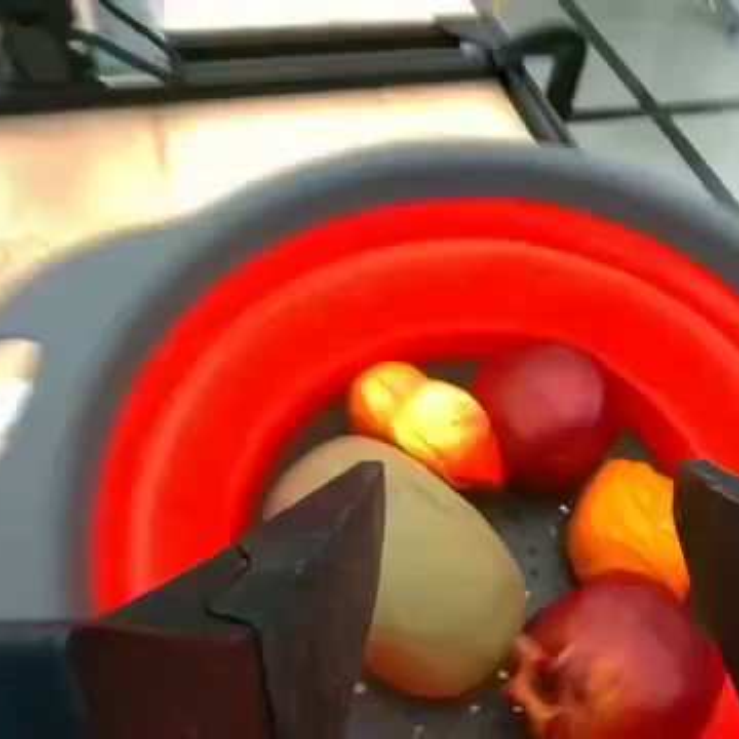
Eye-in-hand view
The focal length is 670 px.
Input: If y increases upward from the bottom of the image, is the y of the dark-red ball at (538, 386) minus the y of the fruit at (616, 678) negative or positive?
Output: Positive.
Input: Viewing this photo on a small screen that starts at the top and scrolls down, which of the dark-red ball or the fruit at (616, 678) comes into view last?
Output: The fruit.
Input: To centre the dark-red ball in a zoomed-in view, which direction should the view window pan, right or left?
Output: Right.
